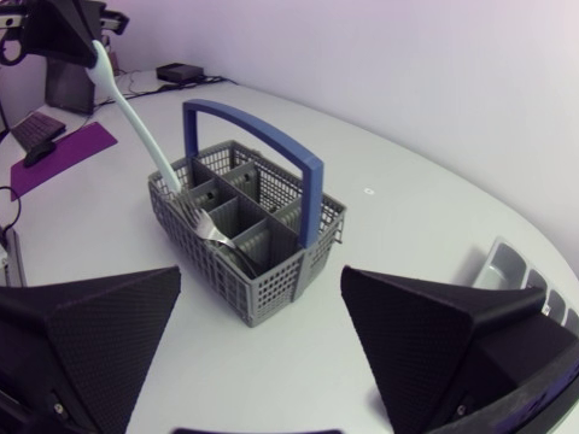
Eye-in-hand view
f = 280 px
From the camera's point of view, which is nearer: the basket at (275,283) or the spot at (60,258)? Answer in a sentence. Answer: Between the basket at (275,283) and the spot at (60,258), the one that comes first in depth is the basket at (275,283).
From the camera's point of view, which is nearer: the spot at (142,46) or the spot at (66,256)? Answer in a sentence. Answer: Between the spot at (142,46) and the spot at (66,256), the one that comes first in depth is the spot at (66,256).
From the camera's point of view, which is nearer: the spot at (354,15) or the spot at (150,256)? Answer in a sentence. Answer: Between the spot at (354,15) and the spot at (150,256), the one that comes first in depth is the spot at (150,256).
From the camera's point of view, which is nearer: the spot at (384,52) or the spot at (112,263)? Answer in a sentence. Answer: Between the spot at (384,52) and the spot at (112,263), the one that comes first in depth is the spot at (112,263).
